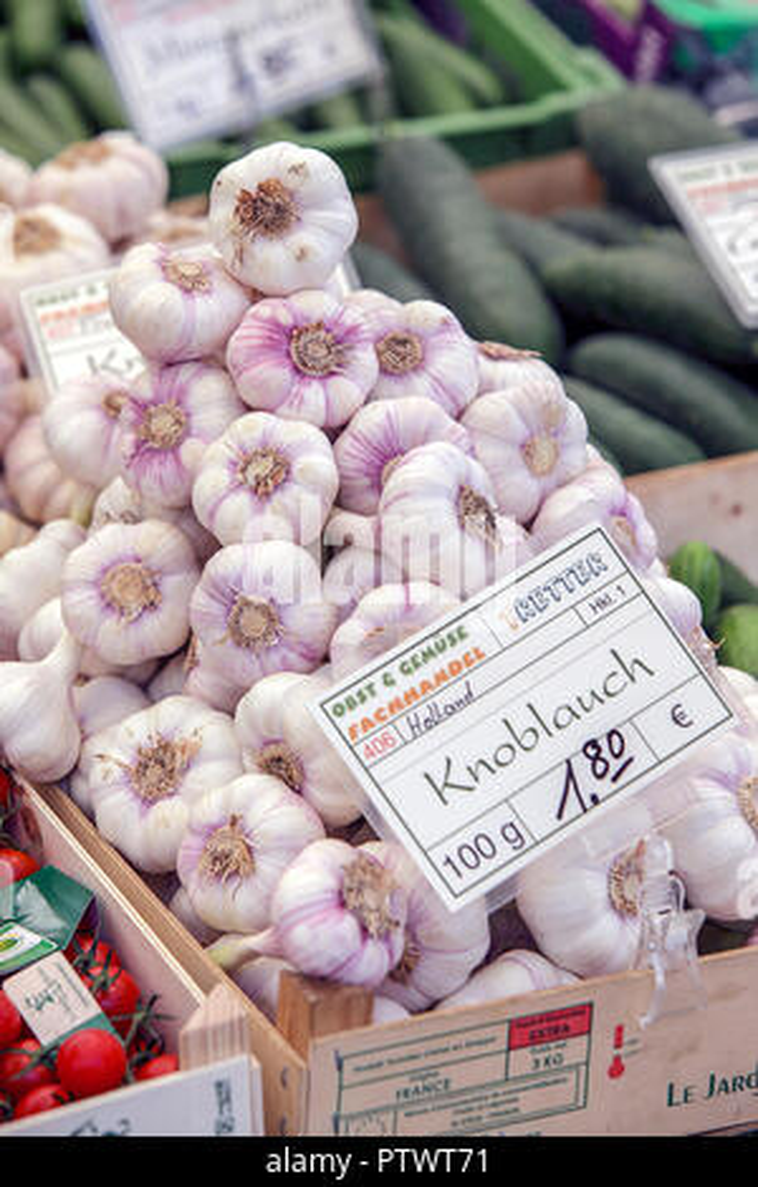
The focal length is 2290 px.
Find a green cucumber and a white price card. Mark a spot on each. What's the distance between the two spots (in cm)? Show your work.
Green cucumber: pixel (463, 246), depth ≈ 148.0 cm
White price card: pixel (524, 718), depth ≈ 85.3 cm
Offset in the image plane ≈ 27.1 cm
Depth offset = 148.0 - 85.3 = 62.7 cm
Total distance = √(offset in the image plane² + depth offset²) = √(27.1² + 62.7²) = 68.3 cm
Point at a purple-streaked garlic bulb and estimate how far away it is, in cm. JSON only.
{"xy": [329, 918], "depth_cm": 80.2}
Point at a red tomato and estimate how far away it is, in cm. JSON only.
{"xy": [92, 1061], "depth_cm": 82.6}
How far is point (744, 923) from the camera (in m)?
0.902
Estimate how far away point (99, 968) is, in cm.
88.9
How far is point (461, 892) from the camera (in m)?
0.826
